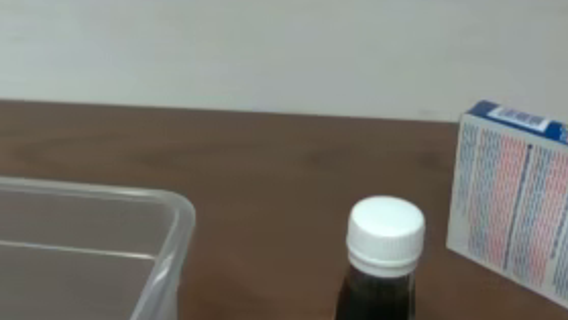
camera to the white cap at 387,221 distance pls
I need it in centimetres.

25.1 cm.

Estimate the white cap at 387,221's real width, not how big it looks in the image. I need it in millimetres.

28 mm.

